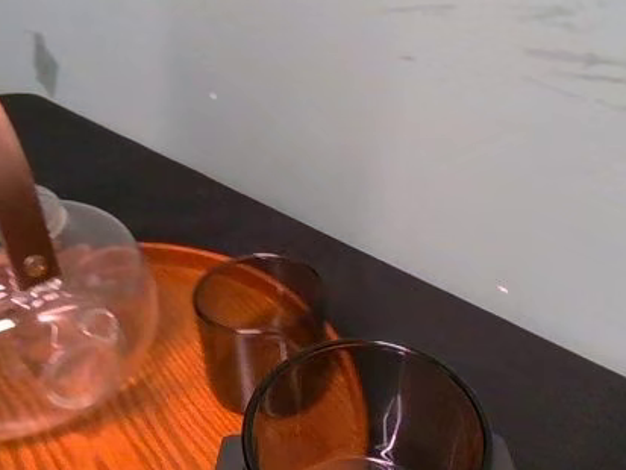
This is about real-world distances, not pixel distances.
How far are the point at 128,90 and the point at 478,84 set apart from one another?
425 millimetres

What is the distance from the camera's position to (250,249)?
0.470 m

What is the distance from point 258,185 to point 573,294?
0.965 feet

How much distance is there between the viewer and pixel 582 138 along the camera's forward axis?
1.045 feet

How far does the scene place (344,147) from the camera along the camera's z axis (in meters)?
0.451

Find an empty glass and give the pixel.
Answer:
(364, 452)

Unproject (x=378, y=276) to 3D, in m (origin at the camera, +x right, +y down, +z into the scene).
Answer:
(0.048, 0.031, 0.433)

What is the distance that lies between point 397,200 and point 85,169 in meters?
0.341

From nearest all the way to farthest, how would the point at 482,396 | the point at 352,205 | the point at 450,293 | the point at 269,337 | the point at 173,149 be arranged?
the point at 269,337, the point at 482,396, the point at 450,293, the point at 352,205, the point at 173,149

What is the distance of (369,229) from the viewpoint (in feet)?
1.524

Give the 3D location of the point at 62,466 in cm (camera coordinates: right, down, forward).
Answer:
(-12.2, 11.3, 28.7)

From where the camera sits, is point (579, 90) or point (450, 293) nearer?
point (579, 90)

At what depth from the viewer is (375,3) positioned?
384mm

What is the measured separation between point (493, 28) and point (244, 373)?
0.230m

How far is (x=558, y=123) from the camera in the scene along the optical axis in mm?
326

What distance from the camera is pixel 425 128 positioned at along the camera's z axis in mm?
392

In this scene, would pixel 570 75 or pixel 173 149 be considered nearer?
pixel 570 75

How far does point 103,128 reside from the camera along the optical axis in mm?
719
